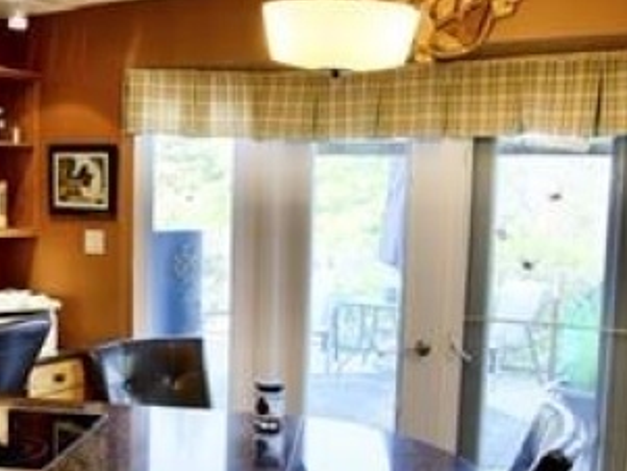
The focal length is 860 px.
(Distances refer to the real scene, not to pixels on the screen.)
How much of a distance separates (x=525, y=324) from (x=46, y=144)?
7.87 feet

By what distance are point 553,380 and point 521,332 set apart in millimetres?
228

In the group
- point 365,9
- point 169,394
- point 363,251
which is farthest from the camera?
point 363,251

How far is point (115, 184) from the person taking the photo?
4071mm

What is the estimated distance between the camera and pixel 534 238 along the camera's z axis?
3.59 meters

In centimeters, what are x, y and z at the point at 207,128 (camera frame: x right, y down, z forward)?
(-48, -47, 382)

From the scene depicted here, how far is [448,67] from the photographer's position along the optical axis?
136 inches

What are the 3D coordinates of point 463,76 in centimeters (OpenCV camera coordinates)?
(55, -60, 343)

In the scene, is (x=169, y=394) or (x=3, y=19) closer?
(x=169, y=394)

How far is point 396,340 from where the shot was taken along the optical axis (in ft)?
12.3

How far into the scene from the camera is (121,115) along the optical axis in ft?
13.1

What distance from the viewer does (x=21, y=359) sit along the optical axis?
10.5 feet

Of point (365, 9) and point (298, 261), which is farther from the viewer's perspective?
point (298, 261)

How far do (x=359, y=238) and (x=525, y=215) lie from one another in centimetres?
69

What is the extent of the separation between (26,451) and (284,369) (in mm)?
1983

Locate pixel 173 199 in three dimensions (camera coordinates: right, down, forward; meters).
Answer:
(-0.69, -0.17, 4.14)

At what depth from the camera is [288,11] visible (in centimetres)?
192

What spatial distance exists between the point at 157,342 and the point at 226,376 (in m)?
0.85

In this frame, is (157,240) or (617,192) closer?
(617,192)

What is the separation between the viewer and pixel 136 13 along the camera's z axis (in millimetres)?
3932

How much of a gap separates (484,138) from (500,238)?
41 centimetres

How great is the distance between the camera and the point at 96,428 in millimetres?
2273

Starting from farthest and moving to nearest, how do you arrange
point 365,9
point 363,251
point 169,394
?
point 363,251
point 169,394
point 365,9
